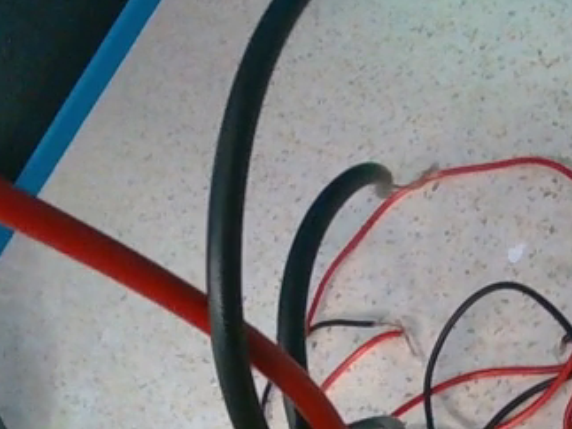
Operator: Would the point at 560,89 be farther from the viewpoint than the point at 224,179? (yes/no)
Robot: yes
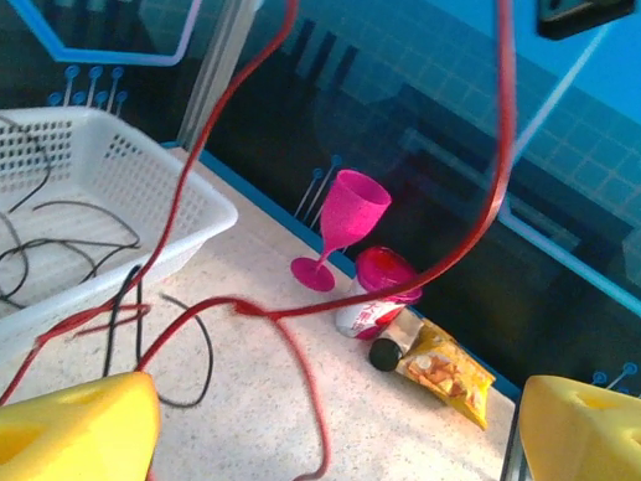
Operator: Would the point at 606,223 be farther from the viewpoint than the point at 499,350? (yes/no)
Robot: no
